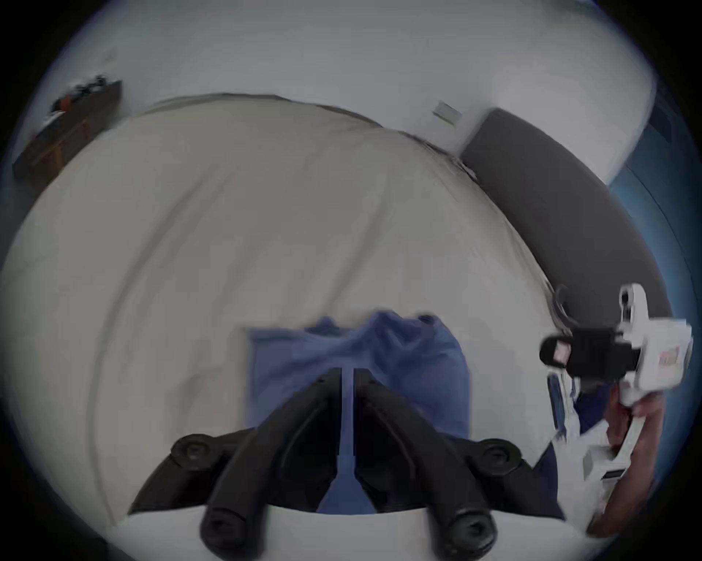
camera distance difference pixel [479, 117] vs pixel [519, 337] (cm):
54.6
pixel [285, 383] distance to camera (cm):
16.4
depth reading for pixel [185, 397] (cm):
12.4
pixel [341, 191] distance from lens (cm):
36.1
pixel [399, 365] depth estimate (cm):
20.2
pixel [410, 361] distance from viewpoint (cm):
20.4
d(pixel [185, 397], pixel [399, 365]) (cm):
20.9
